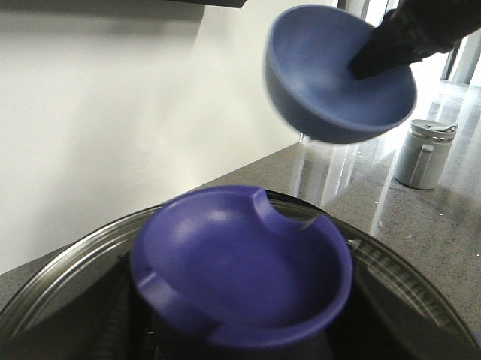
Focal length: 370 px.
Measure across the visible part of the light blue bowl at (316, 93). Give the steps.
Real span ≈ 14.6 cm
Edge pixels: (278, 17), (383, 133)
Apparent span = √((383 - 278)² + (133 - 17)²) = 156 px
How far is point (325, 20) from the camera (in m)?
0.384
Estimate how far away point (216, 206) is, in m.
0.113
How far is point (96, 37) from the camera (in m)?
0.408
